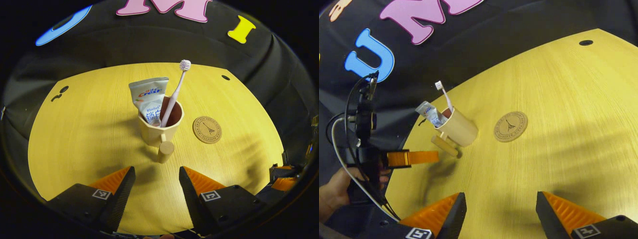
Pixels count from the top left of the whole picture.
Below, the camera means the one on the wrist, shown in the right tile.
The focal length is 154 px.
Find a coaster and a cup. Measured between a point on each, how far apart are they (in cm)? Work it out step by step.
Coaster: at (510, 126), depth: about 35.9 cm
Cup: at (457, 128), depth: about 37.7 cm
Gap in the image plane: about 12.9 cm
Depth gap = 37.7 - 35.9 = 1.8 cm
Distance = sqrt(gap in the image plane^2 + depth gap^2) = sqrt(12.9^2 + 1.8^2) = 13.0 cm
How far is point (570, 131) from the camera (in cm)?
25.4
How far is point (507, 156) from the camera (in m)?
0.308
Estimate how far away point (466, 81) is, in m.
0.746
